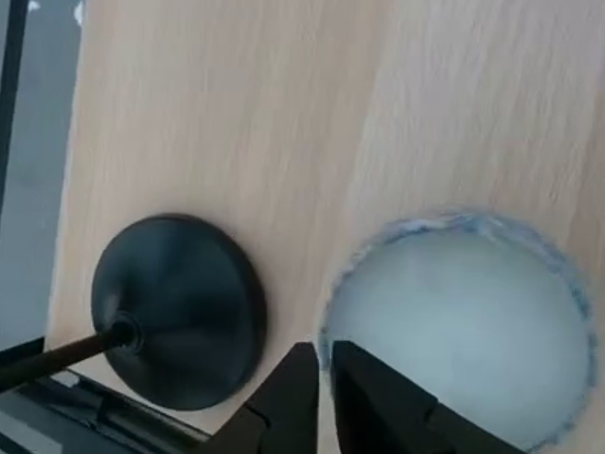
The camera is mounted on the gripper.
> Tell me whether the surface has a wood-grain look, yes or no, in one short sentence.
Yes, the surface has a wood-grain look.
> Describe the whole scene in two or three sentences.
A pale wood-grain surface holds a black round object with a thin rod rising from it, next to a round, whitish item with a blue-tinged rim. Dark gripper fingers reach in from the bottom edge. A grey area is visible beyond the surface on the left.
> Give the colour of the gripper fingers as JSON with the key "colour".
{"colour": "black"}
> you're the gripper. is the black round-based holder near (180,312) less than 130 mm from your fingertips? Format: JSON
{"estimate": true}
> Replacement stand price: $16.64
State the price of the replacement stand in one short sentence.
The replacement stand costs $16.64.
